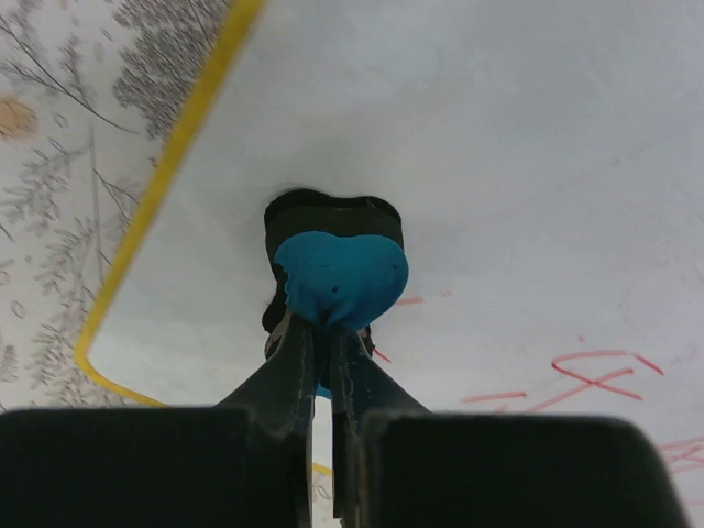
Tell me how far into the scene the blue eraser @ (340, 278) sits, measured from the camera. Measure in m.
0.123 m.
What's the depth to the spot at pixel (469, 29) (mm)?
99 mm.
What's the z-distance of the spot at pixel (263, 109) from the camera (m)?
0.114 m.
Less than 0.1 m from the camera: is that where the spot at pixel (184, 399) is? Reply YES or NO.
NO.
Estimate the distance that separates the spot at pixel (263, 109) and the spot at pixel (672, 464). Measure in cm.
23.5 cm.
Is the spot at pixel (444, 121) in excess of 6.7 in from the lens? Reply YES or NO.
NO.
